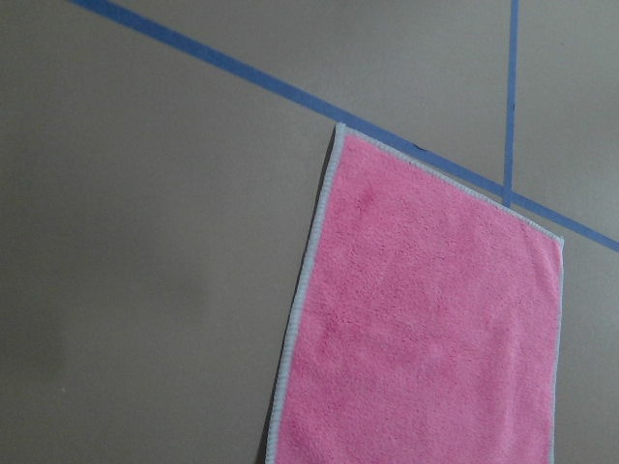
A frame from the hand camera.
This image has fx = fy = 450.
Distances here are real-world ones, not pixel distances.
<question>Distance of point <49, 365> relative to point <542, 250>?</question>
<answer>about 0.364 m</answer>
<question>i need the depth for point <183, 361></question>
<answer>about 0.228 m</answer>
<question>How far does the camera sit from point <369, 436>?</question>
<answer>about 0.270 m</answer>
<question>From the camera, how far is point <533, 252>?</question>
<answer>about 0.373 m</answer>
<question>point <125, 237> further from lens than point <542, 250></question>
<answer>no</answer>
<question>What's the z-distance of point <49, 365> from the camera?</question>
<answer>about 0.200 m</answer>
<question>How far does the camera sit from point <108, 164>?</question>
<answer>about 0.224 m</answer>
